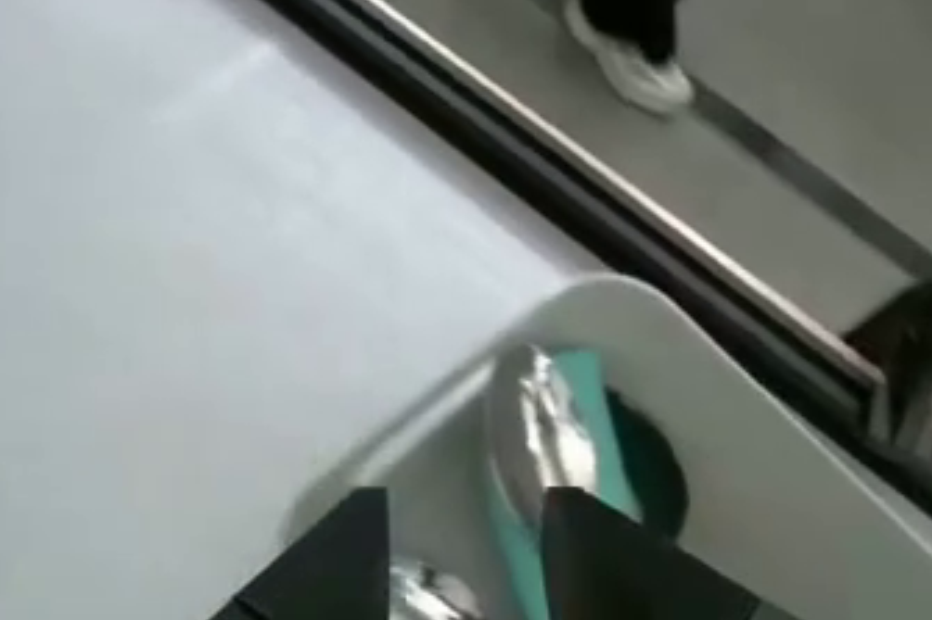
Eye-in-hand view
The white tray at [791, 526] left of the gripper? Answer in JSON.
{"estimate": false}
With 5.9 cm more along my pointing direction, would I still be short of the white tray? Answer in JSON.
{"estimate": true}
